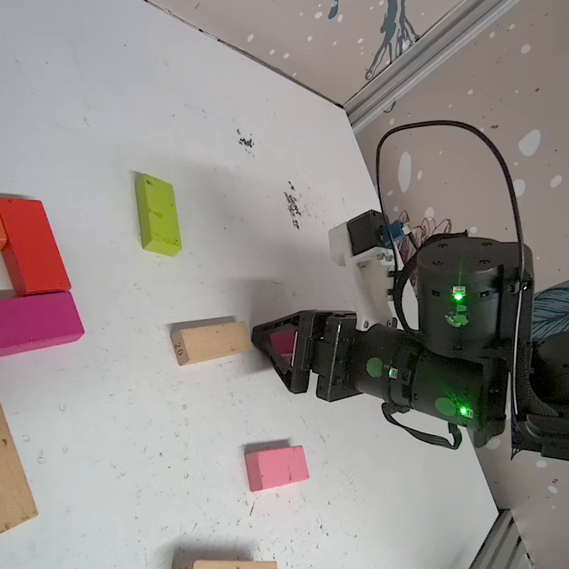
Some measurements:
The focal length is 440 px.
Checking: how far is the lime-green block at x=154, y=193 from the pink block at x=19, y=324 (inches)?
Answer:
approx 6.5 in
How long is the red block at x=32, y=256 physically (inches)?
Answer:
I'd guess 2.4 in.
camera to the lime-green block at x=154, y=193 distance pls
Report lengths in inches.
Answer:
14.8 in.
